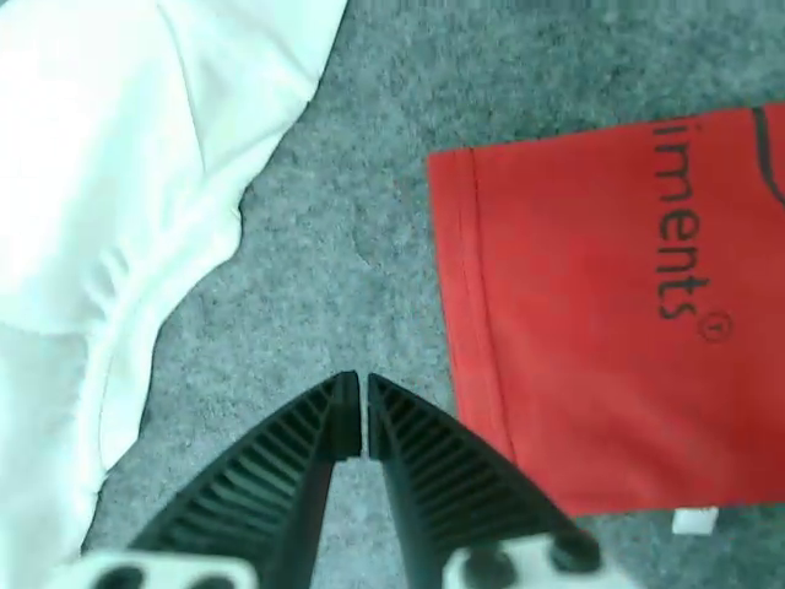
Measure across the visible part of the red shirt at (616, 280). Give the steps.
True span ~ 15.1 cm
Opposite edges: (605, 128), (634, 509)
Span in the image = sqrt((634 - 605)**2 + (509 - 128)**2) = 382 px
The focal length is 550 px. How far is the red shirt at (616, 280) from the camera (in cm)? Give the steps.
Distance = focal length * true span / span in the image = 550 * 15.1 / 382 = 21.7 cm
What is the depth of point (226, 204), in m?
0.215
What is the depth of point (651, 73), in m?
0.201
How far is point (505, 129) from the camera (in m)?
0.209
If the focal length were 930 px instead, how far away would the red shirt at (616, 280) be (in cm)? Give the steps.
Distance = focal length * true span / span in the image = 930 * 15.1 / 382 = 36.8 cm
